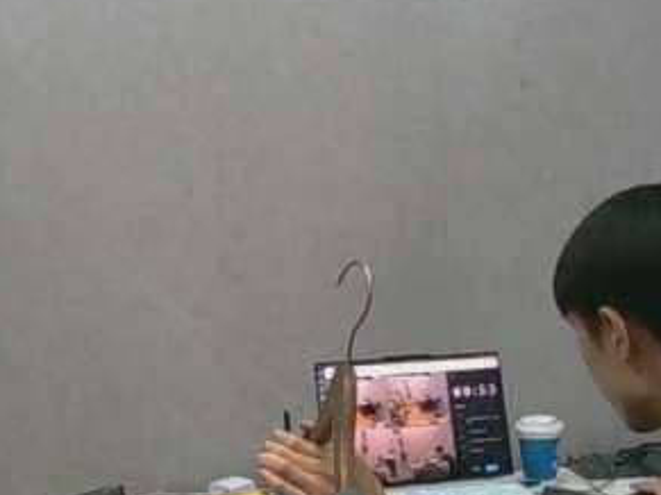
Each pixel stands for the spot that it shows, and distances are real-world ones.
**Question:** Say how far pixel (623, 89) is from pixel (625, 139). Use a full sentence.
**Answer:** As the crow flies, pixel (623, 89) to pixel (625, 139) is 0.10 metres.

**Question:** Give me the range from the camera to pixel (89, 355). Use a full sentence.
**Answer:** Pixel (89, 355) appears at a camera distance of 1.45 metres.

**Question:** how far apart pixel (228, 477) and pixel (425, 85)
Use a full sentence.
**Answer:** Taking depth into account, pixel (228, 477) and pixel (425, 85) are 0.86 metres apart.

**Question:** From this vantage point, how far off is pixel (228, 477)? Use a full sentence.
**Answer:** The camera's distance to pixel (228, 477) comes out to 1.48 metres.

**Question:** Depth of pixel (625, 139) from the viewer? Use a full sentence.
**Answer:** Pixel (625, 139) lies at roughly 1.66 metres from the camera.

**Question:** Depth-wise, which is further back, pixel (35, 135) or pixel (623, 89)? Use a full sentence.
**Answer:** Between pixel (35, 135) and pixel (623, 89), the one lying at greater depth is pixel (623, 89).

